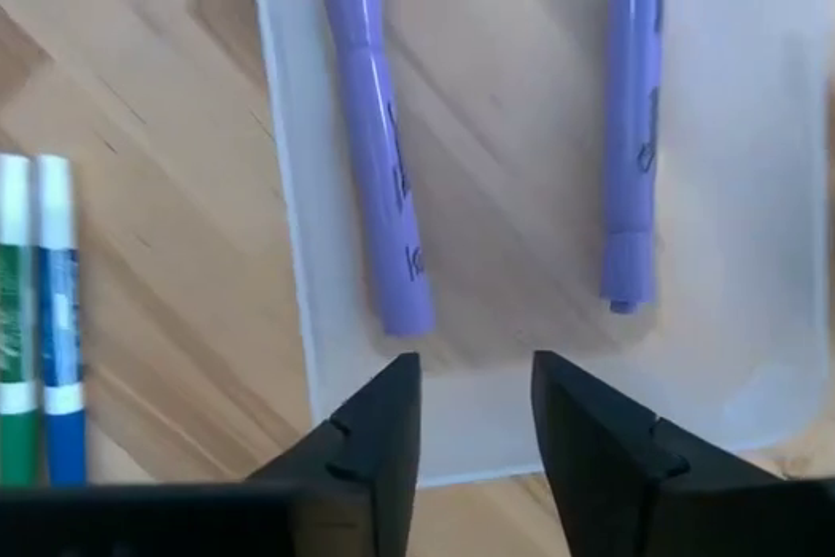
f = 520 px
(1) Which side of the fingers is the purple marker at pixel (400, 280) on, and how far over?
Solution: I'd say 2.2 cm left.
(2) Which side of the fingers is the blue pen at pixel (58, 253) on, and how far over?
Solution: I'd say 13.9 cm left.
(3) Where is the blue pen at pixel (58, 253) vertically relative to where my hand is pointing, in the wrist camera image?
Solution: Go 0.4 cm up.
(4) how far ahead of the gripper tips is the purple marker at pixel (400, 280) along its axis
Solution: Close to 6.3 cm.
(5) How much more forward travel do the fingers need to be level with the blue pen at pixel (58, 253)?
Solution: Around 7.1 cm to go.
